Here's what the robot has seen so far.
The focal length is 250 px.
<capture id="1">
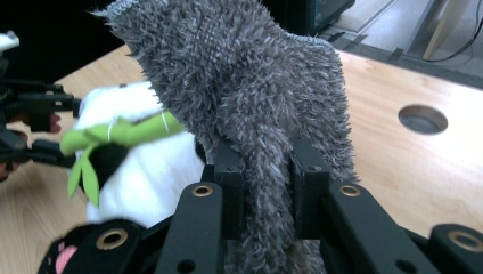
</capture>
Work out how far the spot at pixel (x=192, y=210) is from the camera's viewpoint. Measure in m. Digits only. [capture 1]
0.062
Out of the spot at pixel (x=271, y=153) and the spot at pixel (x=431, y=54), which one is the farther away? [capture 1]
spot at pixel (x=431, y=54)
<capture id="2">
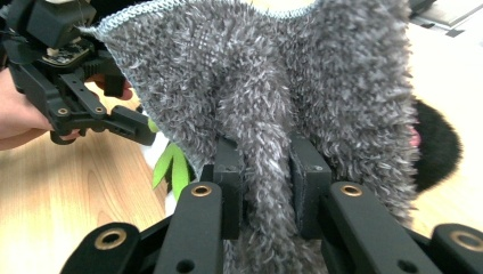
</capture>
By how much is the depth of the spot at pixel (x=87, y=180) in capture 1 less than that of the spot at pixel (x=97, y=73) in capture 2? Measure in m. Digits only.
0.066
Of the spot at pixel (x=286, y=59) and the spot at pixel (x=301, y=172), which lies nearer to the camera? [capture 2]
spot at pixel (x=301, y=172)
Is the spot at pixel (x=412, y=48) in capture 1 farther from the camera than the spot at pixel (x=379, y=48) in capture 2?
yes
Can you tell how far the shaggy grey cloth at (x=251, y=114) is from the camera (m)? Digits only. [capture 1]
0.088
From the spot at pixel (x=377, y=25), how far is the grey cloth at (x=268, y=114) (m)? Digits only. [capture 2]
0.046
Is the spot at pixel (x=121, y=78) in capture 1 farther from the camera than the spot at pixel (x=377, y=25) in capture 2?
yes
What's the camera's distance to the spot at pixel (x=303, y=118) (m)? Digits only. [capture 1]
0.119
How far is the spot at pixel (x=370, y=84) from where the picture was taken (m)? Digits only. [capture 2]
0.084
